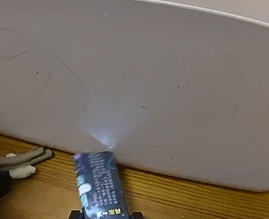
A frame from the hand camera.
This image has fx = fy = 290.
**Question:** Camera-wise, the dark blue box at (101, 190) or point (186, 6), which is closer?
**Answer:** point (186, 6)

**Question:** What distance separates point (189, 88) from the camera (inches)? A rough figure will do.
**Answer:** approx. 5 inches

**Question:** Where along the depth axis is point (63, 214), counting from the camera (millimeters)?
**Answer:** approx. 164 millimeters

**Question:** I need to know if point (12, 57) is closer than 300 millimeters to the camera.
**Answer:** yes

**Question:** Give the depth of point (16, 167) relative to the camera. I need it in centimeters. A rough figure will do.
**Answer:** approx. 18 centimeters

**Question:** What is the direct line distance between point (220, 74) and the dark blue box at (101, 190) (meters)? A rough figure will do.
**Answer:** approx. 0.08 meters

